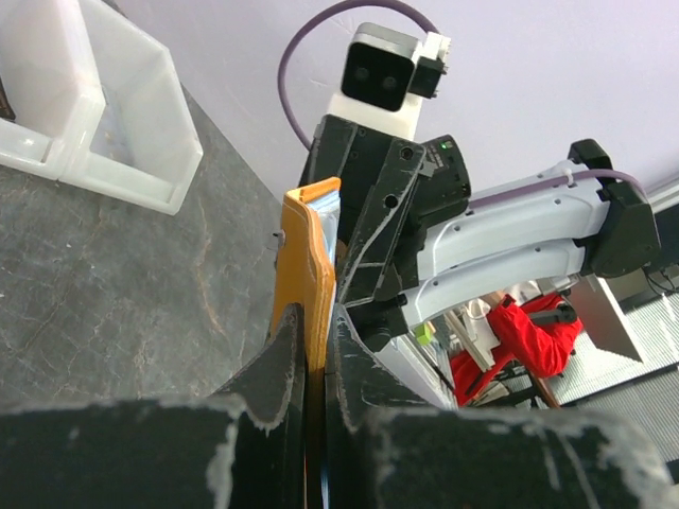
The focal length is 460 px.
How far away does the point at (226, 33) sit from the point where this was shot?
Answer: It's 65.7 centimeters away.
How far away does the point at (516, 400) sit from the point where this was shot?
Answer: It's 362.2 centimeters away.
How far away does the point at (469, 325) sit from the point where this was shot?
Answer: It's 149.9 centimeters away.
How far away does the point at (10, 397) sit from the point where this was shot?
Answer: It's 25.8 centimeters away.
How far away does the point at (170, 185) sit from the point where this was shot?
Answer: It's 42.5 centimeters away.
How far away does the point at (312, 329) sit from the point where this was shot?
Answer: It's 10.6 centimeters away.
